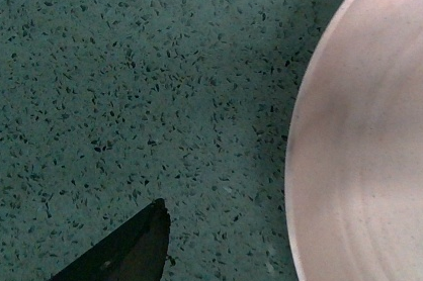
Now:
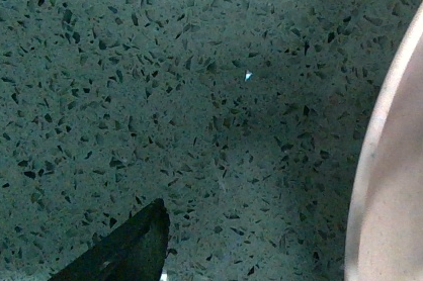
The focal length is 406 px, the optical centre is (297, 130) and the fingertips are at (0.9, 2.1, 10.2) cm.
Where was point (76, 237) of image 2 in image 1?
[122, 191]
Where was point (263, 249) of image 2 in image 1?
[244, 202]
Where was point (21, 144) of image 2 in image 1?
[94, 129]
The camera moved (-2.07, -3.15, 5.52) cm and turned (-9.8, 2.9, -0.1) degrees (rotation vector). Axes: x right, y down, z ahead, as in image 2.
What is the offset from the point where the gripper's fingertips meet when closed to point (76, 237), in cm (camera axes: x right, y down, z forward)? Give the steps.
In image 1: (122, 191)
Lens distortion: small
Corrected for the turn = (122, 191) rotated by (9.8, -2.9, 0.1) degrees = (99, 121)
Disparity in y = 121 - 237 = -116 px
Pixels from centre = 121 - 130 = -9 px
Depth = (focal length * move down - pixels from centre * move ahead) / disparity = (406 * (-3.15) - (-9) * 5.52) / (-116) = (-1278.9 - (-49.68)) / (-116) = -1229.22 / (-116) = 10.6 cm
Right of the camera = (x - centre x) * depth / focal length = (76 - 297) * 10.6 / 406 = -5.8 cm
Down from the camera = (y - centre y) * depth / focal length = (237 - 130) * 10.6 / 406 = 2.8 cm
From the fingertips = (right, down, depth) - fingertips = (-5.8, 2.8, 10.6) - (0.9, 2.1, 10.2) = (-6.7, 0.7, 0.4) cm
Between the fingers? no
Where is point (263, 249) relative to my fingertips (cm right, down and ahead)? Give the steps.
In image 1: (244, 202)
Lens distortion: small
Corrected for the turn = (244, 202) rotated by (9.8, -2.9, 0.1) degrees = (224, 132)
Disparity in y = 132 - 249 = -117 px
Pixels from centre = 132 - 130 = 2 px
Depth = (focal length * move down - pixels from centre * move ahead) / disparity = (406 * (-3.15) - 2 * 5.52) / (-117) = (-1278.9 - 11.04) / (-117) = -1289.94 / (-117) = 11.0 cm
Right of the camera = (x - centre x) * depth / focal length = (263 - 297) * 11.0 / 406 = -0.9 cm
Down from the camera = (y - centre y) * depth / focal length = (249 - 130) * 11.0 / 406 = 3.2 cm
From the fingertips = (right, down, depth) - fingertips = (-0.9, 3.2, 11.0) - (0.9, 2.1, 10.2) = (-1.8, 1.1, 0.8) cm
Between the fingers? maybe
